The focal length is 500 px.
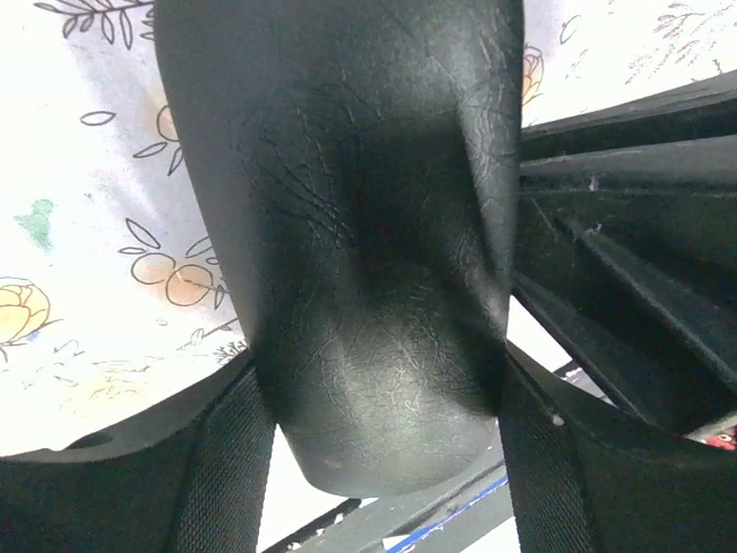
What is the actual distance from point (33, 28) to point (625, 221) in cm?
11.3

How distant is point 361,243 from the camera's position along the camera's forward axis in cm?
9.2

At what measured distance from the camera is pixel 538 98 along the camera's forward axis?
0.475 ft

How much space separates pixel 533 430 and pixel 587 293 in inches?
1.26

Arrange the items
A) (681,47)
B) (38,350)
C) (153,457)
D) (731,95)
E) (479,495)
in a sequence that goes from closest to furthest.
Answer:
1. (153,457)
2. (731,95)
3. (38,350)
4. (681,47)
5. (479,495)

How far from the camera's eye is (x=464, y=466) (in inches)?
5.19

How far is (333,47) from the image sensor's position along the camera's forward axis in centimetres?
7.6

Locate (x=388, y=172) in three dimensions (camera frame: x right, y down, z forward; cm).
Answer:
(0.4, -1.8, 8.6)

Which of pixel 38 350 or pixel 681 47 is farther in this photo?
pixel 681 47

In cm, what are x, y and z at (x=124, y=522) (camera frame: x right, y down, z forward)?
(-3.0, 3.0, 6.2)

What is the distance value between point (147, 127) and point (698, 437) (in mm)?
125

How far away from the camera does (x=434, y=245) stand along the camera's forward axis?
0.307 ft

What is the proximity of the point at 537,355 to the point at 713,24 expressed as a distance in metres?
0.143

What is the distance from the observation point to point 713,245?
85 mm

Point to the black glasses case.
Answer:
(343,230)

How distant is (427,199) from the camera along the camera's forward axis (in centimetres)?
8.9

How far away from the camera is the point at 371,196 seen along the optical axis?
0.088 m

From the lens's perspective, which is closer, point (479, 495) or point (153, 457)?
point (153, 457)
